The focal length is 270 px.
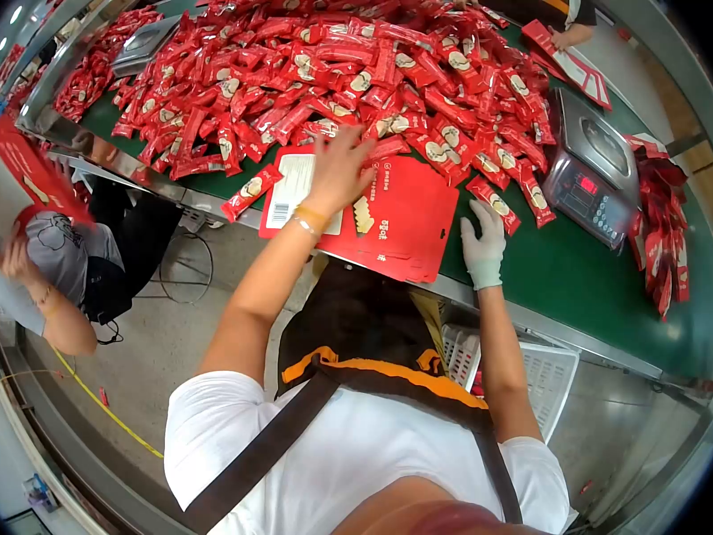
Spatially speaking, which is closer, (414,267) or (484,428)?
(484,428)

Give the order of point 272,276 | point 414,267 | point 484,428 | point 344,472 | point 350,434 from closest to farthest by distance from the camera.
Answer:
point 344,472
point 350,434
point 484,428
point 272,276
point 414,267

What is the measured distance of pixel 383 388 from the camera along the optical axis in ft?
0.877

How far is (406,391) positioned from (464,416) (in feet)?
0.243

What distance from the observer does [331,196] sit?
0.402 meters

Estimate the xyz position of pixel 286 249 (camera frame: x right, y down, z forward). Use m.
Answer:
(-0.099, -0.026, 0.382)

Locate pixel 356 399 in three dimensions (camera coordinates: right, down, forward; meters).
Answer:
(0.002, 0.129, 0.247)

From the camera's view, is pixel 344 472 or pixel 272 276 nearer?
pixel 344 472

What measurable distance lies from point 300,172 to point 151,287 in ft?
4.019

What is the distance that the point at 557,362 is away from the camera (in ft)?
2.676

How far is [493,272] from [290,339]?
414mm

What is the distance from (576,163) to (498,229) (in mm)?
295

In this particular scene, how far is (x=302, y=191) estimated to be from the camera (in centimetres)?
51.0

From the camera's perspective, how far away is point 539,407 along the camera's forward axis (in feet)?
2.636

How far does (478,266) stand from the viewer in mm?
437

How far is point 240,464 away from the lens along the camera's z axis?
146 millimetres

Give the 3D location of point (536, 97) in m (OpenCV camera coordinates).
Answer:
(0.411, -0.375, 0.423)

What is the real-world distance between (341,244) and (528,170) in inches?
17.33

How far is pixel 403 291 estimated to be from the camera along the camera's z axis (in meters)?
0.617

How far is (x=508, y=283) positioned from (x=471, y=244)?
147mm

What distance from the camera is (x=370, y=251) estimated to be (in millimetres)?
497

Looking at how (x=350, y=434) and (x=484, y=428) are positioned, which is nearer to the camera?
(x=350, y=434)

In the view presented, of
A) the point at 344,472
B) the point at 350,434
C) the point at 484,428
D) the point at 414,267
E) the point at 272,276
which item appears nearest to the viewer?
the point at 344,472
